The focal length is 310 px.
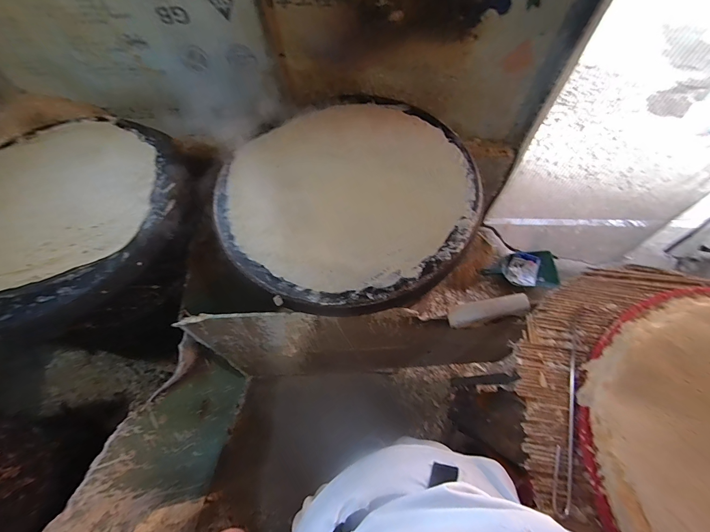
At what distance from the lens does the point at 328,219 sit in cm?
67.2

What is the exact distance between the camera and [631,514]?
1.492ft

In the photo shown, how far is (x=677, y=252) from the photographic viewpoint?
4.475 ft

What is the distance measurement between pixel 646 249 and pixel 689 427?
1.22 m

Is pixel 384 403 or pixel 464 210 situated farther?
pixel 384 403

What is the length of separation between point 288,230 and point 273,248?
49 mm

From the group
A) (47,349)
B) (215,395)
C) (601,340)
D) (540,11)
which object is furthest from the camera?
(47,349)

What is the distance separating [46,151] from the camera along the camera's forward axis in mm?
797

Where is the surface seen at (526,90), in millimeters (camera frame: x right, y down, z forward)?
(505, -516, 900)

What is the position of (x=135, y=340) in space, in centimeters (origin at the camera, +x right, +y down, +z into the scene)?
(-64.4, 21.8, 89.3)

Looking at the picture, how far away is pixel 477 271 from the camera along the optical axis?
4.409 ft

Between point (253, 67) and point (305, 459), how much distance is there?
1340 millimetres

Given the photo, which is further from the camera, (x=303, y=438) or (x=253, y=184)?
(x=303, y=438)

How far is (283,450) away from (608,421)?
105.3cm

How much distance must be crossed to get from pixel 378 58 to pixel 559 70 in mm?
489

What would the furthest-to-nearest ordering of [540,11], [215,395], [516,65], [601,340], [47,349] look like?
[47,349] → [215,395] → [516,65] → [540,11] → [601,340]

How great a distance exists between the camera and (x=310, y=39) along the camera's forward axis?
823 mm

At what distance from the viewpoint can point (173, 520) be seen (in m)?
0.85

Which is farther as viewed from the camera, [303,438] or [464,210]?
[303,438]

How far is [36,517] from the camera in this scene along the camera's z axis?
598 mm

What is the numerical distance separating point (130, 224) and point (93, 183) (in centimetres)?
17.7

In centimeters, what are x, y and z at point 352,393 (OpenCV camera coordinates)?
(-0.9, 51.6, 122.7)

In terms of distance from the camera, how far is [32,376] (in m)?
1.05
